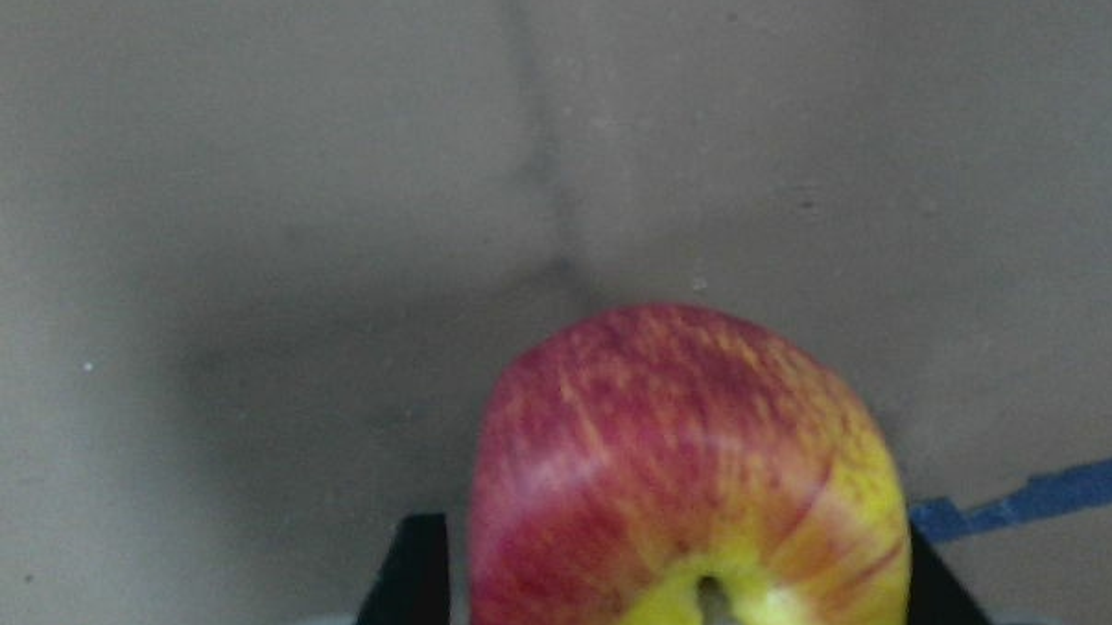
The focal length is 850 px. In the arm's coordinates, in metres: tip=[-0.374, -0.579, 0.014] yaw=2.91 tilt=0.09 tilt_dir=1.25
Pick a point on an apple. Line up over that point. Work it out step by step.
Apple: at (692, 495)
Where the gripper would land: (655, 497)
Offset right in the picture ≈ 0.001 m
Offset up in the picture ≈ 0.034 m
Picture right, in the arm's axes = (cos(yaw), sin(yaw)) = (cos(2.91), sin(2.91)) = (-0.973, 0.230)
Picture up, in the arm's axes = (-sin(yaw), cos(yaw)) = (-0.230, -0.973)
Move = offset right * picture right + offset up * picture up = 0.001 * (-0.973, 0.230) + 0.034 * (-0.230, -0.973) = (-0.009, -0.033) m
Target = tip + move = (-0.374, -0.579) + (-0.009, -0.033) = (-0.383, -0.612) m
Length of the move = sqrt((-0.009)^2 + (-0.033)^2) = 0.034 m
Lined up already (within 0.02 m)? 0.034 >= 0.02, so no
